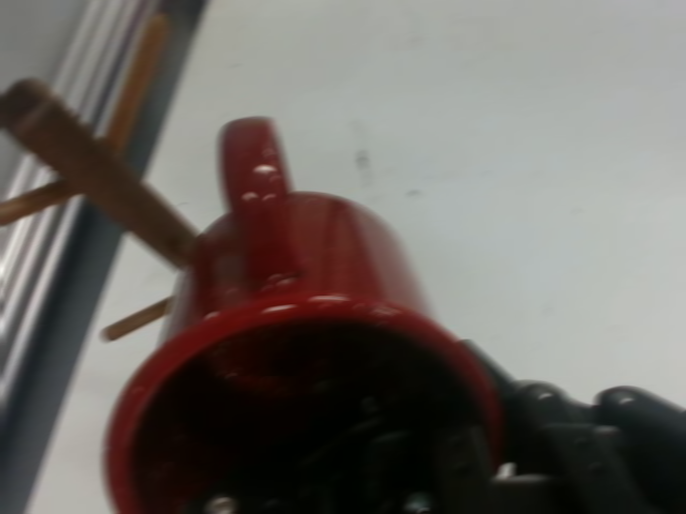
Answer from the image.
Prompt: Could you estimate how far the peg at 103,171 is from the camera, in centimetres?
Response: 27.3

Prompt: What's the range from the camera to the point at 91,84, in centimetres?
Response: 77.8

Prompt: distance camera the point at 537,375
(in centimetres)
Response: 46.6

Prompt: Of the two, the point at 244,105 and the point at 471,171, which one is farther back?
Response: point at 244,105

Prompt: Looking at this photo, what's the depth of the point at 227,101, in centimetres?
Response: 65.9

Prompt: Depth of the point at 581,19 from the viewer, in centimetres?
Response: 58.9

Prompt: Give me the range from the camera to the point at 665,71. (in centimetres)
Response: 54.4

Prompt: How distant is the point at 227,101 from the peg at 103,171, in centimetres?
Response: 40.5

